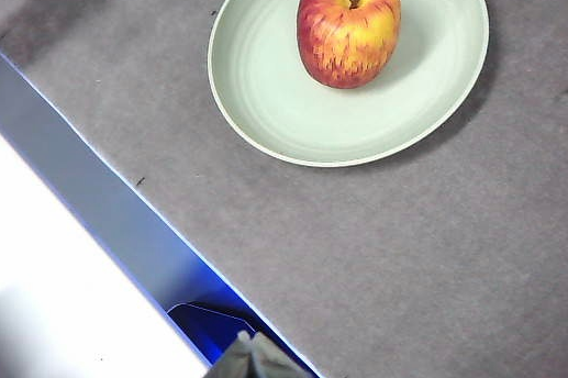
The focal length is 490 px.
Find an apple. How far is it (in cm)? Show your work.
Pixel: (346, 31)
Edge pixels: (298, 40), (397, 40)
Size in pixels = 397 − 298 = 99 px
Physical size ≈ 6.5 cm
Depth = focal length × physical size ÷ size in pixels = 490 × 6.5 ÷ 99 = 32.2 cm
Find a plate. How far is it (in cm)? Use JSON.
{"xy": [307, 123], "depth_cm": 37.7}
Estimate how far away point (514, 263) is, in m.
0.319
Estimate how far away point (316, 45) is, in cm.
32.7
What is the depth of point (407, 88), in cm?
36.3
